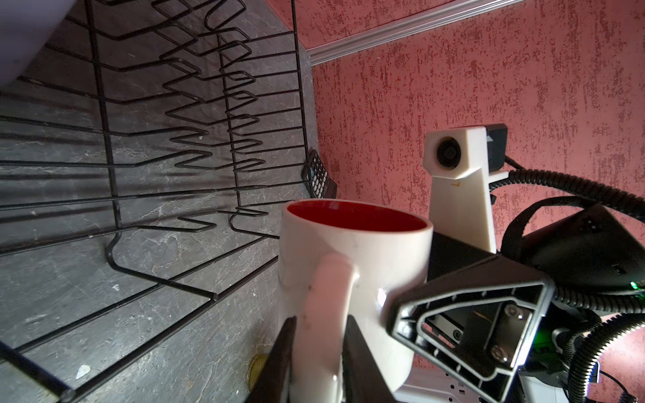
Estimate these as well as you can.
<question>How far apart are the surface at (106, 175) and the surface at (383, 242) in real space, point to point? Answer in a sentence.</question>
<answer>The Euclidean distance from the surface at (106, 175) to the surface at (383, 242) measures 24.5 cm.</answer>
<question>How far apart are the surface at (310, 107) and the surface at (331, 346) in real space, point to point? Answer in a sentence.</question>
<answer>The Euclidean distance from the surface at (310, 107) to the surface at (331, 346) measures 66.8 cm.</answer>
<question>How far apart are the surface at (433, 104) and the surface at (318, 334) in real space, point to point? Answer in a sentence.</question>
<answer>The Euclidean distance from the surface at (433, 104) to the surface at (318, 334) measures 72.6 cm.</answer>
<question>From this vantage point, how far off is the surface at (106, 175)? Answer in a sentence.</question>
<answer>The estimated depth of the surface at (106, 175) from the camera is 20.2 cm.</answer>
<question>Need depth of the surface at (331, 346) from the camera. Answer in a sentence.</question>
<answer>The camera depth at the surface at (331, 346) is 7.1 cm.</answer>
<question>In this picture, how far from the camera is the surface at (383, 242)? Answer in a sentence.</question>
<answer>Relative to the camera, the surface at (383, 242) sits at a depth of 9.0 cm.</answer>
